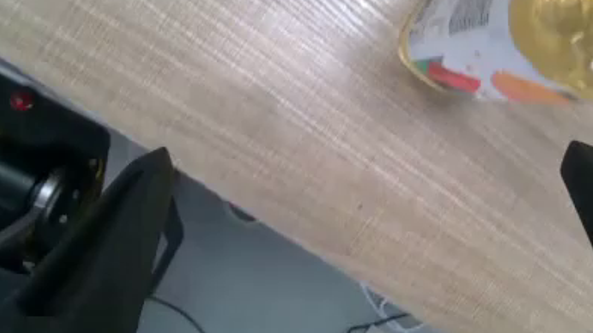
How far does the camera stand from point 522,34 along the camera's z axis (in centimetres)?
16.1

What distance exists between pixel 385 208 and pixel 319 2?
12.7 centimetres

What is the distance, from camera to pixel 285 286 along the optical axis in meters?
1.00

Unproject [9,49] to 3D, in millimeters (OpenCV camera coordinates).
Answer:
(-148, -61, 267)

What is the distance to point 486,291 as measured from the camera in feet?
1.05

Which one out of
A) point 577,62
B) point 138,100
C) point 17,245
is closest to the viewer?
point 577,62

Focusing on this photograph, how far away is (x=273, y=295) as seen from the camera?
99.9 cm

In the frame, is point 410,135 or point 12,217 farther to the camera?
point 12,217

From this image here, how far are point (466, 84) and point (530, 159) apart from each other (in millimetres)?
112

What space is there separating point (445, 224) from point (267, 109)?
132mm

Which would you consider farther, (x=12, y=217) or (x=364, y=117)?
(x=12, y=217)

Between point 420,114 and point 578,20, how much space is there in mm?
150

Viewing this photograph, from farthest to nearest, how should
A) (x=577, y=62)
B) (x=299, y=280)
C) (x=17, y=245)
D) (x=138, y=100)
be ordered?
(x=299, y=280) > (x=17, y=245) > (x=138, y=100) > (x=577, y=62)

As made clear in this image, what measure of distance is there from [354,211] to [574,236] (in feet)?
0.51

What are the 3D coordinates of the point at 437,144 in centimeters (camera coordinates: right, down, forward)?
(8.7, -1.4, 30.2)

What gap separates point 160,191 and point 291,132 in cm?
18.0

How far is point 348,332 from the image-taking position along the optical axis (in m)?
1.03

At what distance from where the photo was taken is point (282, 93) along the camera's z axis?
0.940 ft

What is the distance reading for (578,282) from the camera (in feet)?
1.07

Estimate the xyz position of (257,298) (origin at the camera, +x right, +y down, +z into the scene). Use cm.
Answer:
(-7.8, 26.6, 99.5)

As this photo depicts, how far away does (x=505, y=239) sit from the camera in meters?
0.32

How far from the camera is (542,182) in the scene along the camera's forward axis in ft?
1.03
